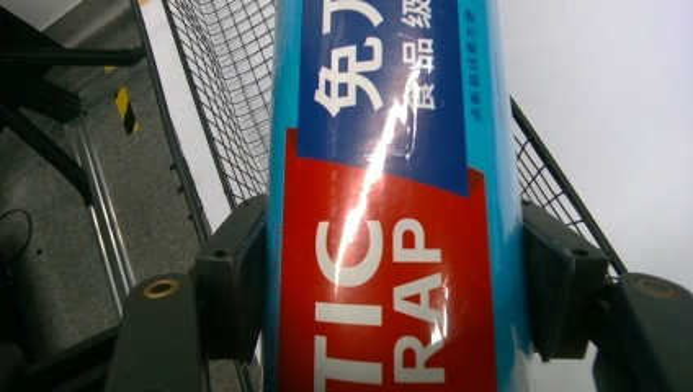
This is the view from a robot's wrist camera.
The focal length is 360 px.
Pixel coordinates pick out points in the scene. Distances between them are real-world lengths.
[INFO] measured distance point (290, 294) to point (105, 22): 148.8 centimeters
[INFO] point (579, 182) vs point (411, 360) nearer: Point (411, 360)
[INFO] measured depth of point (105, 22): 117.6 centimeters
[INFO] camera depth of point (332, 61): 7.1 centimeters
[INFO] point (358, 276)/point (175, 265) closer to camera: Point (358, 276)
